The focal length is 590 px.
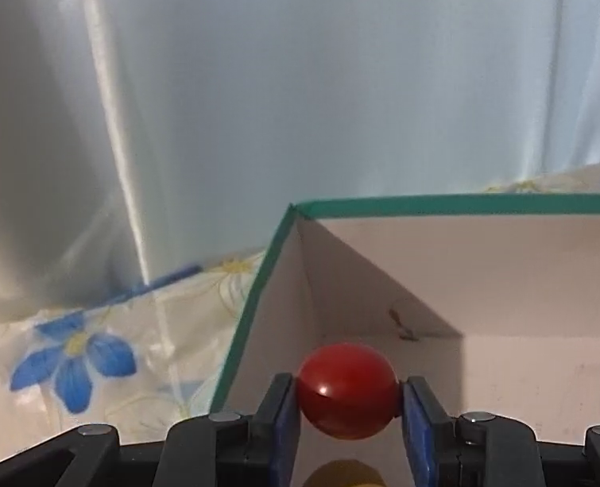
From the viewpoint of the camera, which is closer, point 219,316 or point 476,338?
point 476,338

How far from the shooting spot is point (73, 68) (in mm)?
318

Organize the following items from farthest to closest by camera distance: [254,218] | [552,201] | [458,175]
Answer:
[458,175] > [254,218] > [552,201]

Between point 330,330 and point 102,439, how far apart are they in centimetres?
28.4

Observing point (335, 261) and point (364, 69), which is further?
point (364, 69)

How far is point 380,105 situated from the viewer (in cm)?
38.9

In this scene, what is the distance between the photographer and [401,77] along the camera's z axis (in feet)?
1.245

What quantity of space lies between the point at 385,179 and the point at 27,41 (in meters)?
0.263

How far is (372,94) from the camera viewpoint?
0.383 m

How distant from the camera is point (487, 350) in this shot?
1.122 ft

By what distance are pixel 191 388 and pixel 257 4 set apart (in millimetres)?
233

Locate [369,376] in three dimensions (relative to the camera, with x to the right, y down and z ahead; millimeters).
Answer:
(16, 30, 133)

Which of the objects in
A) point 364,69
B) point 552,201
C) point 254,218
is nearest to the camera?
point 552,201

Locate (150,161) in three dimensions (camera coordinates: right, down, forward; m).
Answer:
(-0.090, -0.049, 0.347)

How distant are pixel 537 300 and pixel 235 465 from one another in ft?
0.885

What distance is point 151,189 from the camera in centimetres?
36.0

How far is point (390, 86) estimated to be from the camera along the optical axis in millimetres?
382

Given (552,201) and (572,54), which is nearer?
(552,201)

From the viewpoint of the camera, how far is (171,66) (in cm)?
31.6

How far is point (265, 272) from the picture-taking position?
280 mm

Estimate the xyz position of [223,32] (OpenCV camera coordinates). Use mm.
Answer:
(-44, -118, 318)

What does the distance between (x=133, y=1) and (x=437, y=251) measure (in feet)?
0.684

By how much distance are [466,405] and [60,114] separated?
293mm
